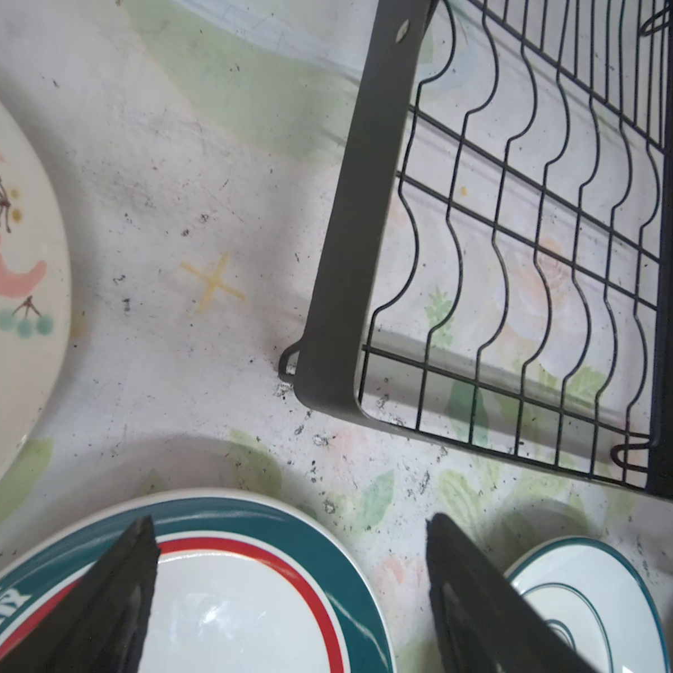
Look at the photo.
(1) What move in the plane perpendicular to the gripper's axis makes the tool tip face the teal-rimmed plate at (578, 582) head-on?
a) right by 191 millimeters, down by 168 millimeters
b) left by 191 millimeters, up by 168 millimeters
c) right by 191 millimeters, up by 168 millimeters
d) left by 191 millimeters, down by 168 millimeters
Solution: a) right by 191 millimeters, down by 168 millimeters
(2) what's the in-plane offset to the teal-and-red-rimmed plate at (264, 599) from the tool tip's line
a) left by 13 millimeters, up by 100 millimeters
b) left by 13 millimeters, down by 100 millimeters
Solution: b) left by 13 millimeters, down by 100 millimeters
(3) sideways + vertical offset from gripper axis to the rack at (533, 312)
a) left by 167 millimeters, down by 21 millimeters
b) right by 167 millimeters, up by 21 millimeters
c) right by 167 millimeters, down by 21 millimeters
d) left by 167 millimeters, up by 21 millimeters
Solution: c) right by 167 millimeters, down by 21 millimeters
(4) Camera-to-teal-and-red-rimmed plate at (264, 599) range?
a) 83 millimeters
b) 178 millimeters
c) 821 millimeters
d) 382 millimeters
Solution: b) 178 millimeters
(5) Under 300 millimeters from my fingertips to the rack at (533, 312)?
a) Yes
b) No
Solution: a) Yes
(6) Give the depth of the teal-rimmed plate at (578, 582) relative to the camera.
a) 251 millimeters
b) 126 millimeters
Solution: a) 251 millimeters
